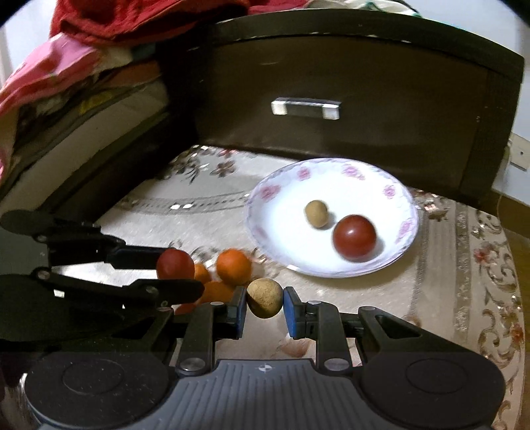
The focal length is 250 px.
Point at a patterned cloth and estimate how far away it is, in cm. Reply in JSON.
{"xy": [464, 265], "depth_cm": 19.3}
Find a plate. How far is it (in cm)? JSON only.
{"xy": [391, 192], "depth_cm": 25.1}
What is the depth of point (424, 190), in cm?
28.2
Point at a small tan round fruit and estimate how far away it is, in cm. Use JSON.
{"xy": [265, 298], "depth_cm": 13.1}
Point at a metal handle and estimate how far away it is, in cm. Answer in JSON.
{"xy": [306, 107], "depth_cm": 27.6}
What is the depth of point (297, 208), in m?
0.280
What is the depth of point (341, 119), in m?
0.281
